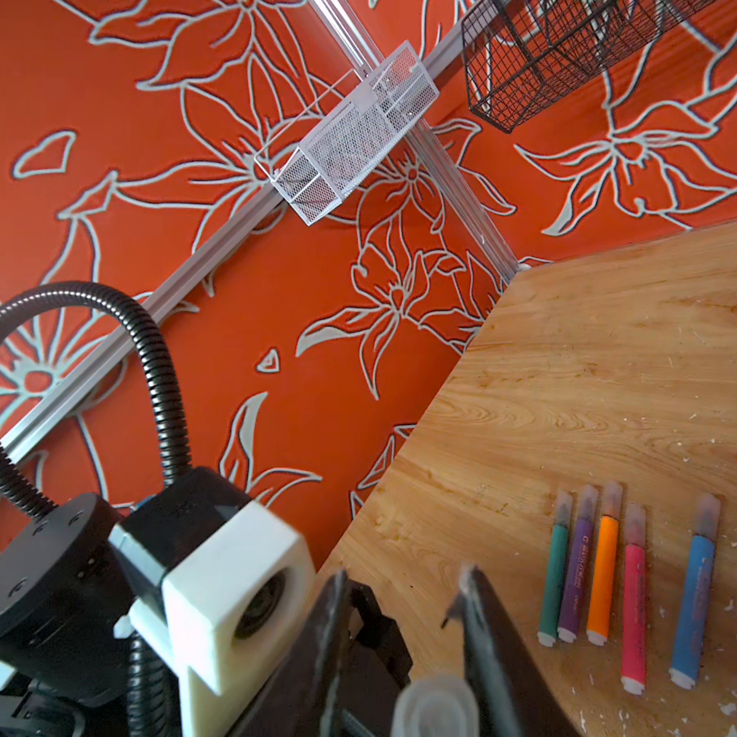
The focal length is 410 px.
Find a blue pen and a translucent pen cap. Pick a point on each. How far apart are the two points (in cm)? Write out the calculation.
Blue pen: at (691, 625), depth ≈ 29.1 cm
Translucent pen cap: at (707, 510), depth ≈ 33.5 cm
Difference across the image ≈ 7.5 cm
Depth difference = 33.5 − 29.1 = 4.4 cm
Straight-line distance = √(difference across the image² + depth difference²) = √(7.5² + 4.4²) = 8.7 cm
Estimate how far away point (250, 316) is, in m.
0.645
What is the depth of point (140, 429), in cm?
56.9
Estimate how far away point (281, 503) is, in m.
0.666
